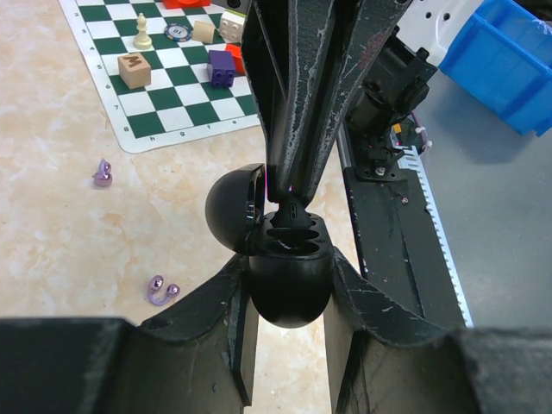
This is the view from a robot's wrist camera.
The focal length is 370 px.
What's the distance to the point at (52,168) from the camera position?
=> 41 cm
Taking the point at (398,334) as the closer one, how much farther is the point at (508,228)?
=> 46 cm
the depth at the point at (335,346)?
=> 12 cm
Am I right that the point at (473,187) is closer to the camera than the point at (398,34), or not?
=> no
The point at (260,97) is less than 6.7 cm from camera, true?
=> no
